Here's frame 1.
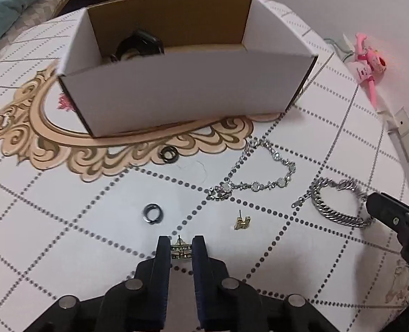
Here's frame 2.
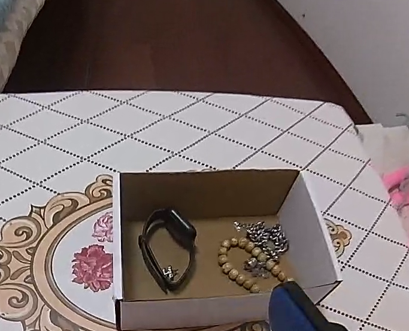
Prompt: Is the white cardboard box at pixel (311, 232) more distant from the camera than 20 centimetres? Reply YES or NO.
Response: YES

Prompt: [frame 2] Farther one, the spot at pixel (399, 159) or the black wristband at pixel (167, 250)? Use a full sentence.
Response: Of the spot at pixel (399, 159) and the black wristband at pixel (167, 250), the more remote from the camera is the spot at pixel (399, 159).

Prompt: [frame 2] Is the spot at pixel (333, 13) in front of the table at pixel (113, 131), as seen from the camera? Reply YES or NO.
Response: NO

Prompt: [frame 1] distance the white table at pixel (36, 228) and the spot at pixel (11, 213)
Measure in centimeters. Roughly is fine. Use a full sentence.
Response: The distance separating the white table at pixel (36, 228) and the spot at pixel (11, 213) is roughly 3 centimetres.

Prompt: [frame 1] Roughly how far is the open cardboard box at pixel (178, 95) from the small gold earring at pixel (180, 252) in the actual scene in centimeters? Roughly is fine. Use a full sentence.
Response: The open cardboard box at pixel (178, 95) and the small gold earring at pixel (180, 252) are 11 centimetres apart.

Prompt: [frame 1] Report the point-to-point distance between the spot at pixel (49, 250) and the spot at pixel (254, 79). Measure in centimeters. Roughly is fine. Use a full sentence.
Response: Going straight from the spot at pixel (49, 250) to the spot at pixel (254, 79) covers 20 centimetres.

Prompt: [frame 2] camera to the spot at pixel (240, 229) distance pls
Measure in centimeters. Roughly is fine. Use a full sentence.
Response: Looking through the camera, the spot at pixel (240, 229) is about 37 centimetres away.

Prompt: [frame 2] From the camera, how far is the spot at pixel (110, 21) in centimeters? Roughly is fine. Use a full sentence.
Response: Seen from the camera, the spot at pixel (110, 21) lies at a depth of 158 centimetres.

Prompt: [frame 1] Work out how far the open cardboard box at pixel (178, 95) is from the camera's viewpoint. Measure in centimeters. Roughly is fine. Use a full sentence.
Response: The open cardboard box at pixel (178, 95) sits 15 centimetres from the camera.

